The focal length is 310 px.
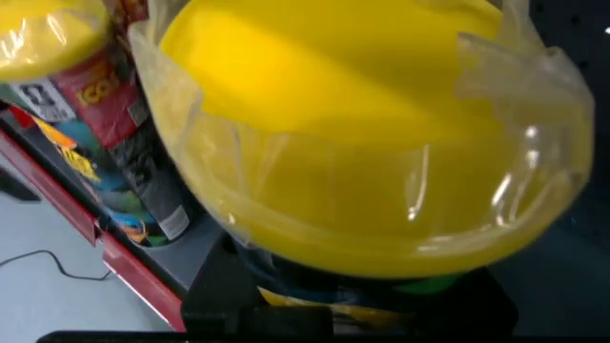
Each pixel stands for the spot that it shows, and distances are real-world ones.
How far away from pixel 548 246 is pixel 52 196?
527mm

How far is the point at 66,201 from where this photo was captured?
0.329 meters

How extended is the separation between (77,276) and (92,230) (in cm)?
108.0

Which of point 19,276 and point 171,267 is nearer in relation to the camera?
point 171,267

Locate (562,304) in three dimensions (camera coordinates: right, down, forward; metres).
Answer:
(0.235, 0.120, 0.286)

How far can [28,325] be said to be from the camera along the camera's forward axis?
3.515ft

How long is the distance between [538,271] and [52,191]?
505mm

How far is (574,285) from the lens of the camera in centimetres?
29.6

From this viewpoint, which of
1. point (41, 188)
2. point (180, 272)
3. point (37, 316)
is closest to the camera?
point (180, 272)

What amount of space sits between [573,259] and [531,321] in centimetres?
8.8

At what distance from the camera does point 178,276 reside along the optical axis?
0.277 metres

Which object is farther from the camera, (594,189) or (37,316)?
(37,316)

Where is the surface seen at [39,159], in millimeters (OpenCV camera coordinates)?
(-297, -15, 351)

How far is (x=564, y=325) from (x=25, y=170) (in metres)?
0.572

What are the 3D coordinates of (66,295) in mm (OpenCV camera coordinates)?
(-848, 438, 1116)

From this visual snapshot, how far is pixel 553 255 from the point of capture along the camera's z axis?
1.022 ft

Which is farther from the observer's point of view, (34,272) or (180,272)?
(34,272)

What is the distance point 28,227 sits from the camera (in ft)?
3.997

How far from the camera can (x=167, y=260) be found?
11.18 inches

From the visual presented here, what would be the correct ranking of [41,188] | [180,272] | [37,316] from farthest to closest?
1. [37,316]
2. [41,188]
3. [180,272]

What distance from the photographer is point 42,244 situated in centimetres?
119.1

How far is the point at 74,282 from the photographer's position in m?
1.137

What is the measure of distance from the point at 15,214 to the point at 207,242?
1416 mm
